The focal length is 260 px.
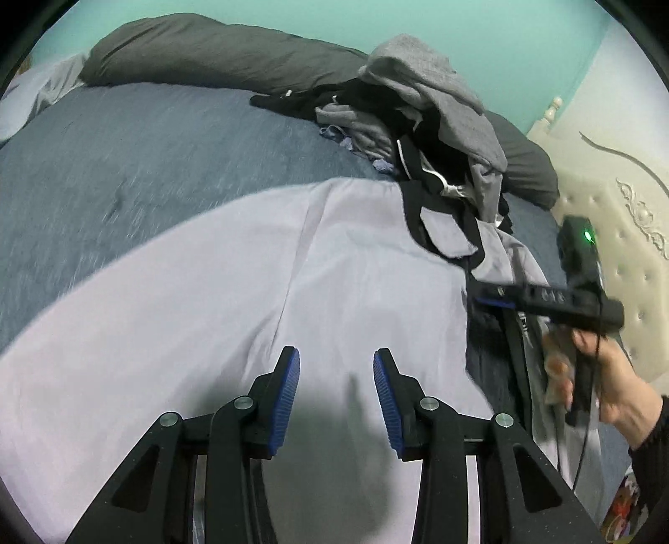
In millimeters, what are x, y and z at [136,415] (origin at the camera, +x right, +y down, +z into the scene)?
(-122, 81, 107)

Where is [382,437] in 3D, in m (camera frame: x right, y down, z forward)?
(0.032, 0.103, 0.149)

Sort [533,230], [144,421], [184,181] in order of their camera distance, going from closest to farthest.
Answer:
[144,421]
[184,181]
[533,230]

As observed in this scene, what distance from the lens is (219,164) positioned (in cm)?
27.2

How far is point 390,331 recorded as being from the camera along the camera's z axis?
19.8 centimetres

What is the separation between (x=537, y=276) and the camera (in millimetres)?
293

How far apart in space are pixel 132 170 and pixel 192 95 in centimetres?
32.4

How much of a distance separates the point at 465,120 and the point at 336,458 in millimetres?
463

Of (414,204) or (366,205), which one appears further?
(414,204)

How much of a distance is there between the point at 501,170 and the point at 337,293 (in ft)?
1.304

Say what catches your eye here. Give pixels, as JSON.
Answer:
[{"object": "dark grey pillow", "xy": [209, 50]}, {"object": "cream padded headboard", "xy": [619, 201]}, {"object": "blue bedcover", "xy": [125, 159]}]

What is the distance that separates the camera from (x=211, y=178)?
25.4 cm

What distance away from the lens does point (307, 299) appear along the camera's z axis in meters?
0.180

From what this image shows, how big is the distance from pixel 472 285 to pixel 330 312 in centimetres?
18.1

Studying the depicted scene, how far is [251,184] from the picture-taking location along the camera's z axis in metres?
0.269

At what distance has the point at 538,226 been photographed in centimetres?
65.8

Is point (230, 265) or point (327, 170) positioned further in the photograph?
point (327, 170)

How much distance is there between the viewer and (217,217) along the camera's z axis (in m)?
0.187
